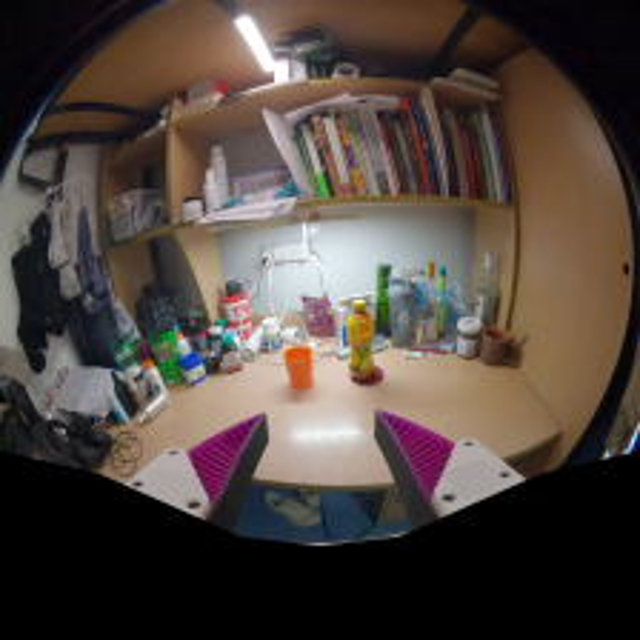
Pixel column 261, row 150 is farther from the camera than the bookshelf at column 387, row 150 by 0.263 meters.
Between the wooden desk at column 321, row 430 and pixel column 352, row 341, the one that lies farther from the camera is pixel column 352, row 341.
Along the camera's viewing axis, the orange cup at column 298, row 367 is 0.613 meters out.
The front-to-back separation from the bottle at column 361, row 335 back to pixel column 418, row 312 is 0.176 meters.
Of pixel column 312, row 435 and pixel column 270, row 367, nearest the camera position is pixel column 312, row 435.
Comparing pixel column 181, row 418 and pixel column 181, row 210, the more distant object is pixel column 181, row 210.
